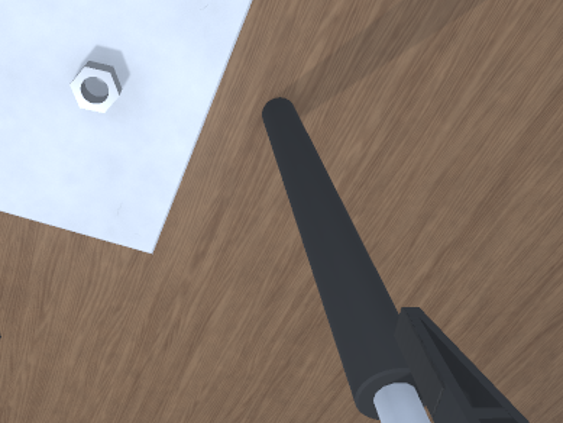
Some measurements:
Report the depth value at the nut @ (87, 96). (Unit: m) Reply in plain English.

Its depth is about 0.36 metres.

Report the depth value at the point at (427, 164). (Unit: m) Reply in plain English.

It's roughly 1.50 metres from the lens.

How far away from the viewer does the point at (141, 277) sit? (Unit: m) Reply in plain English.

Depth: 1.56 metres.

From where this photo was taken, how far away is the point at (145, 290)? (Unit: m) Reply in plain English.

That's 1.59 metres.

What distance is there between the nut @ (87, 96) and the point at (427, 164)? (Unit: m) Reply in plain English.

1.27 metres or so.

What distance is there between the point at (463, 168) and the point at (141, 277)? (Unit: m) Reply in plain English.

Estimated: 1.03 metres.

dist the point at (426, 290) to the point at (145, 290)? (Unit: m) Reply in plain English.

It comes to 0.94 metres.

